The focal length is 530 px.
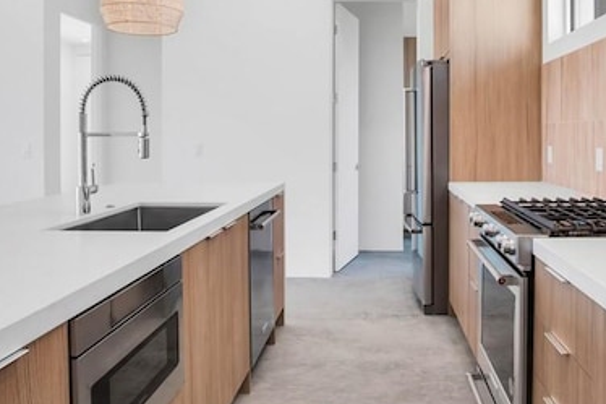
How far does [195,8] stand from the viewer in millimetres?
4567

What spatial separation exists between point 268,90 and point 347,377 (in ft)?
8.83

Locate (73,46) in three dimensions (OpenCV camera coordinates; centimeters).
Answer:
(-295, -204, 704)

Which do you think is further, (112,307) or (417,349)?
(417,349)

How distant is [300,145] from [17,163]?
263cm

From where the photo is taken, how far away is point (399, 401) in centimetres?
239

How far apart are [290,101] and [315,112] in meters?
0.23

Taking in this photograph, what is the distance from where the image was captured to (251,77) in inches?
180

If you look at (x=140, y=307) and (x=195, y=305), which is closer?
(x=140, y=307)

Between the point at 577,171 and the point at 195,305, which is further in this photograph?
the point at 577,171

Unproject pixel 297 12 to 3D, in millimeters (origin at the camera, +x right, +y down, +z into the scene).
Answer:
(-46, -1636, 4433)

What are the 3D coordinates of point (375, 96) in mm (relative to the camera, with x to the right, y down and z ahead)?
(736, -1071, 5225)

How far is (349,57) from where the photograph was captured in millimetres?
4744

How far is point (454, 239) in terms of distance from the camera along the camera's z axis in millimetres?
3193

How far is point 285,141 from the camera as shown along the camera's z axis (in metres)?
4.60

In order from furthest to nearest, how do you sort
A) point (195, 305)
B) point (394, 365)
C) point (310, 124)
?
point (310, 124) > point (394, 365) > point (195, 305)

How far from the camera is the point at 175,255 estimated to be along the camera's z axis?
1553mm

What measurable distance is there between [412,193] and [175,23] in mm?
1957

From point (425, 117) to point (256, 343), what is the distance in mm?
1738

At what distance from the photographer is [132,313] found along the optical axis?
1.29 metres

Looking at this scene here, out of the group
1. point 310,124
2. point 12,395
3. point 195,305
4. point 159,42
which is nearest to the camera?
point 12,395

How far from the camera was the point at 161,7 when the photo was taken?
2826 millimetres

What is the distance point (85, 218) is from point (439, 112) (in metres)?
2.20
